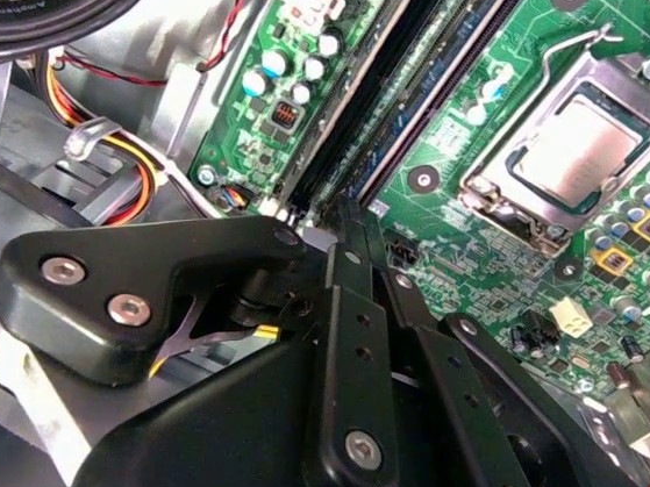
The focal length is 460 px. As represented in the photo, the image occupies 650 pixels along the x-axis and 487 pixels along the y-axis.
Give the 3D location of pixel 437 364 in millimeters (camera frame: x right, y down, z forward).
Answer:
(23, 24, 92)

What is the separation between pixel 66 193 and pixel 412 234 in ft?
0.491

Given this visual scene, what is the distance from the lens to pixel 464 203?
18.1cm

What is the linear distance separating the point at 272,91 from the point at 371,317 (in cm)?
9.9

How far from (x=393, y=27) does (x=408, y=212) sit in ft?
0.228

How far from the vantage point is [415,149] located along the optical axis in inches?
6.83

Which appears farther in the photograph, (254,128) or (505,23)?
(254,128)

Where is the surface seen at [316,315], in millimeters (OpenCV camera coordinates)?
(-2, 16, 102)

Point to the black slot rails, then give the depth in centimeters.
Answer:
[414,83], 15.7 centimeters

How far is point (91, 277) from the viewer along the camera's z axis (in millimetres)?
76

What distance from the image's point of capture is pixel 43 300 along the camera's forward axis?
0.067 meters

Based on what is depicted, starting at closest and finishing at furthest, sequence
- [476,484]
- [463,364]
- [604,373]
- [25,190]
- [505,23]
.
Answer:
[476,484], [463,364], [25,190], [505,23], [604,373]

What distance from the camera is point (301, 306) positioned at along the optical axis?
11.1 centimetres

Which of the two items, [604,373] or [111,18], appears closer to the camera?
[111,18]

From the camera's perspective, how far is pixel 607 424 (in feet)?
0.751

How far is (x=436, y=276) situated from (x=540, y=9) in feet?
0.346

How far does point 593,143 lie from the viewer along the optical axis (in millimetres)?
162

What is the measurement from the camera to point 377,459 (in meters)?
0.064
